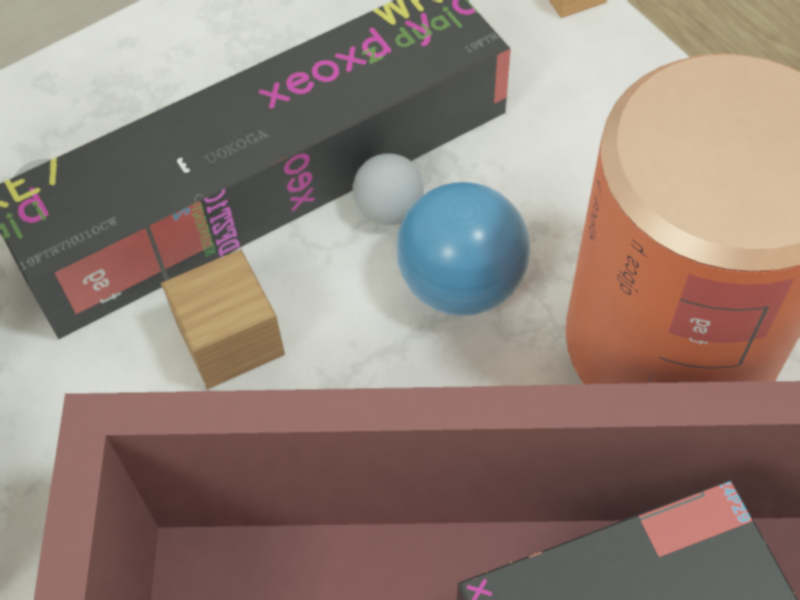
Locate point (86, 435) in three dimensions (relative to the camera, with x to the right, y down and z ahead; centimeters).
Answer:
(-8.5, 3.7, 32.2)

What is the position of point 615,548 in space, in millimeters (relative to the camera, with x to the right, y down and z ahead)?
(56, 64, 307)

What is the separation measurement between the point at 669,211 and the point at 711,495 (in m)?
0.076

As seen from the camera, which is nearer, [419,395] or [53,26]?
[419,395]

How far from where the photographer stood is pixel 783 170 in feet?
1.043

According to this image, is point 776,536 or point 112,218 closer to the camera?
point 776,536

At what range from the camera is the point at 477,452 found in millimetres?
333

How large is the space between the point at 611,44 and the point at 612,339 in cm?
17.0

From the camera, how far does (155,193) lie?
0.407m

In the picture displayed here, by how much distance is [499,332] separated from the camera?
16.55 inches

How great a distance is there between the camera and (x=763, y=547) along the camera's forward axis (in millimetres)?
306

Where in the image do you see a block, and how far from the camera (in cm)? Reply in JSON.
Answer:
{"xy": [224, 318], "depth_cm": 39.2}

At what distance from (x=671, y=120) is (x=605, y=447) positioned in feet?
0.302

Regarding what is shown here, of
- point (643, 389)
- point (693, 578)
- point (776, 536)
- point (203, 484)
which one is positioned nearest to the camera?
point (693, 578)

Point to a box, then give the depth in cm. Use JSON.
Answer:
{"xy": [247, 155], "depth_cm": 41.4}

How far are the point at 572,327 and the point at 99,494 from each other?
0.541 ft

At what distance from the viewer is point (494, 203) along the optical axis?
396mm

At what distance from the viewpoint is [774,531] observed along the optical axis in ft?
1.240

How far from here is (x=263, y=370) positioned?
415 millimetres
